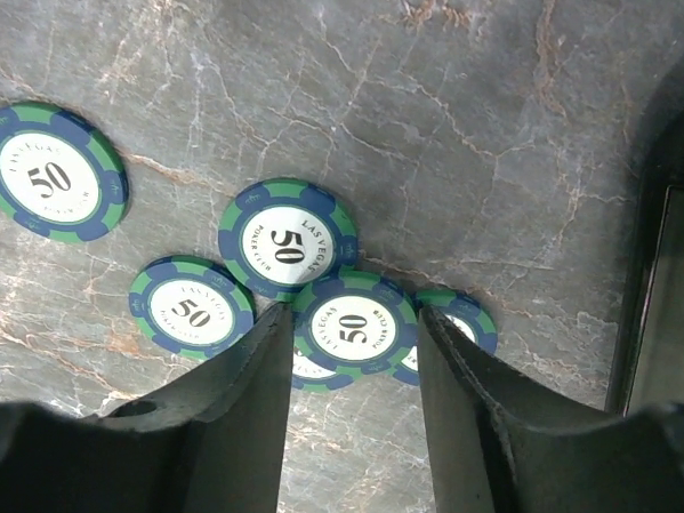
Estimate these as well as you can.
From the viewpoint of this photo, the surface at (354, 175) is 5 inches away.
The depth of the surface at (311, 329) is 6 inches.
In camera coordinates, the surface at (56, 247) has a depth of 6 inches.
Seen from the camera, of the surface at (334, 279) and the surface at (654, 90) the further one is the surface at (334, 279).
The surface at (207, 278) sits 6 inches from the camera.
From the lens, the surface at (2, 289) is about 6 inches away.
